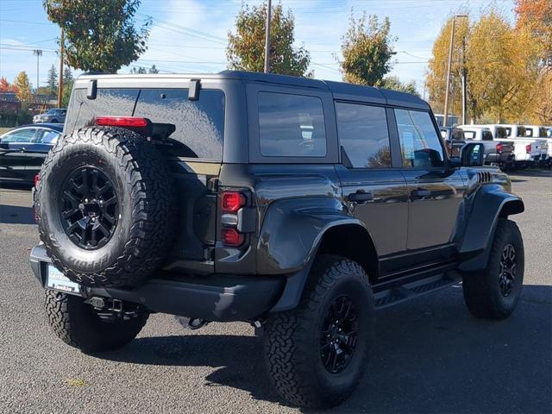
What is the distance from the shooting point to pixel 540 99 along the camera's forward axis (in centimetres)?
4525

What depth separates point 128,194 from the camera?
3.58m

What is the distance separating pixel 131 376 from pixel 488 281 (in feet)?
10.5

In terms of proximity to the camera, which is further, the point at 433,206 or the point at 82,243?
the point at 433,206

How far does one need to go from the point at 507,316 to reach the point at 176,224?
3709 millimetres

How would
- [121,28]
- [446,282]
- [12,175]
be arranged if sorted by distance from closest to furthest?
[446,282] → [12,175] → [121,28]

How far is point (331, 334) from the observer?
4.11m

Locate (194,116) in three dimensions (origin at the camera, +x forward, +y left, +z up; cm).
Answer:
(399, 49, 54)

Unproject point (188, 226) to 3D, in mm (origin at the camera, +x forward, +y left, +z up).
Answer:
(3799, 499, -111)

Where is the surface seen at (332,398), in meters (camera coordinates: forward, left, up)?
(4.00, -0.34, -1.15)

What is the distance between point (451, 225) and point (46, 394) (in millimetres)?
3480

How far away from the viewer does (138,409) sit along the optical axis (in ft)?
13.0

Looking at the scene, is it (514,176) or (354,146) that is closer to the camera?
(354,146)

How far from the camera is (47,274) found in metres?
4.32

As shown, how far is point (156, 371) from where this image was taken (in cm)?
459

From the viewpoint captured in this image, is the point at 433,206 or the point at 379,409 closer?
the point at 379,409

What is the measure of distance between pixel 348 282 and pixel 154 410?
1.39m

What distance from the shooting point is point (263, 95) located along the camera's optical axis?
4.05 m

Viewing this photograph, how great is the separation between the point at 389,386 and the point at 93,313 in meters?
2.14

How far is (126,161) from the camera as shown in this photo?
141 inches

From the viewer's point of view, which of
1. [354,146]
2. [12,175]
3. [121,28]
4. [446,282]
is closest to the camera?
[354,146]

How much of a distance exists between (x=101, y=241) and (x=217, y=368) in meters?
1.47

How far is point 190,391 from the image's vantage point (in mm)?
4254
